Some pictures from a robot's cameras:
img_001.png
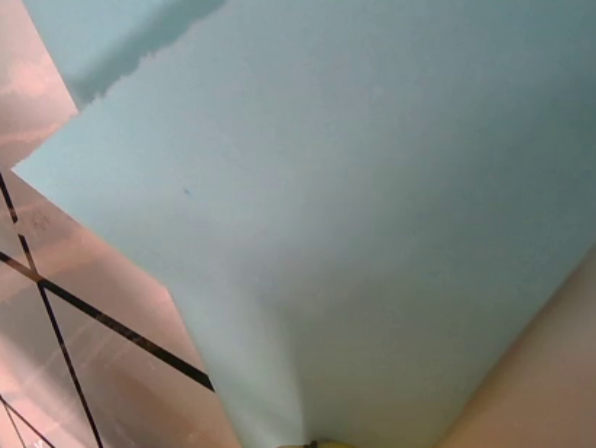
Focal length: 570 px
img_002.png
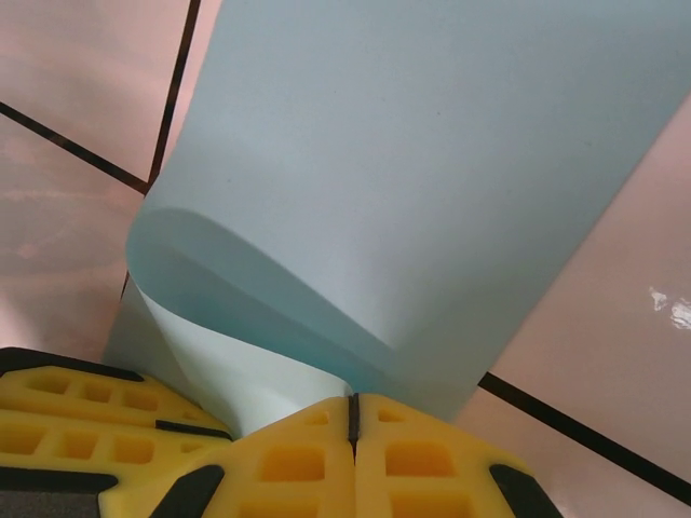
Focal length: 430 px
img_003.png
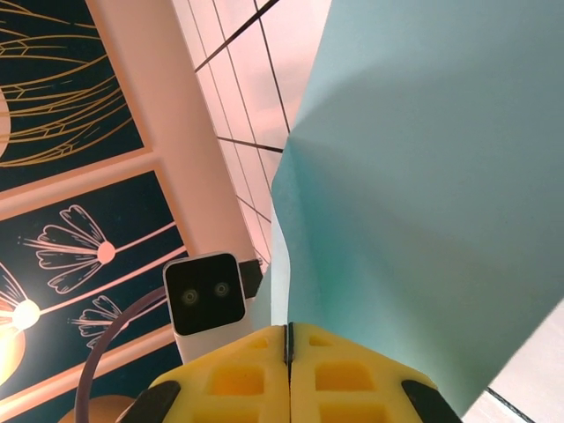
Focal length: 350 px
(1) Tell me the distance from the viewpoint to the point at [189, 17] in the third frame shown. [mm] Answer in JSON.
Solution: {"value_mm": 423}
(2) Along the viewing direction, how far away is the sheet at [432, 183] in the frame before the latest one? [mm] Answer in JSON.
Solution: {"value_mm": 93}
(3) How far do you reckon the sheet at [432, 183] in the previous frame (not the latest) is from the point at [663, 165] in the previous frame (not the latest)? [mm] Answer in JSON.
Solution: {"value_mm": 42}
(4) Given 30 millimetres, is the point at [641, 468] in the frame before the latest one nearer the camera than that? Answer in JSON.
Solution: {"value": false}
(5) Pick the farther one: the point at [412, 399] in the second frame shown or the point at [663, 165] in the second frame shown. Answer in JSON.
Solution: {"value": "point at [412, 399] in the second frame shown"}
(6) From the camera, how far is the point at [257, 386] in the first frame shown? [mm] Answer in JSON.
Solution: {"value_mm": 97}
